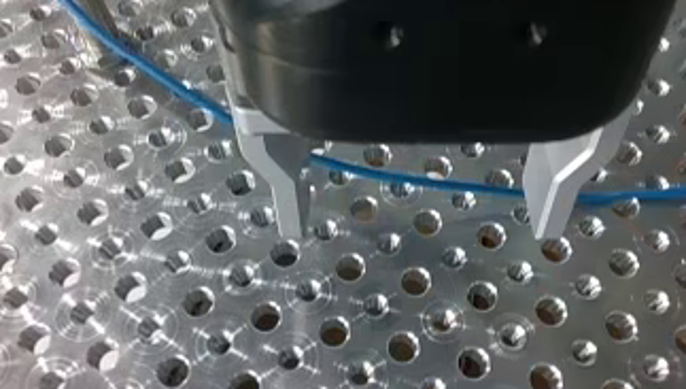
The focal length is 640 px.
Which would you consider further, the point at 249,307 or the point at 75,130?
the point at 75,130

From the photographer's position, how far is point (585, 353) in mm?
183

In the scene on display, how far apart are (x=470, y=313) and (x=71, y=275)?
0.384 feet

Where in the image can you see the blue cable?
[425,179]

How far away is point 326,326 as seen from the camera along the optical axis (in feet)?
0.61

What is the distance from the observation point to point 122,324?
0.611 feet

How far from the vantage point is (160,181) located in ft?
0.68

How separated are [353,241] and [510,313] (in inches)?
2.02

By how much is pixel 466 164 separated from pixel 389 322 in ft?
0.19

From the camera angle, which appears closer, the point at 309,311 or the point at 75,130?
the point at 309,311

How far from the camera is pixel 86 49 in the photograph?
0.742 ft

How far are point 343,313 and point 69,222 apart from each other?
0.09m

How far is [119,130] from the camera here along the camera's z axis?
21.5cm

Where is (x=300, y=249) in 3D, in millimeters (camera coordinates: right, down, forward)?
(-13, 17, 196)

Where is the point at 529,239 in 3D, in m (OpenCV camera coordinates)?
(0.058, 0.014, 0.197)

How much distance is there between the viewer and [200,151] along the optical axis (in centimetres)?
21.2

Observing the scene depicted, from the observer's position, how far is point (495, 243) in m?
0.20

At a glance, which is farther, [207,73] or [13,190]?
[207,73]
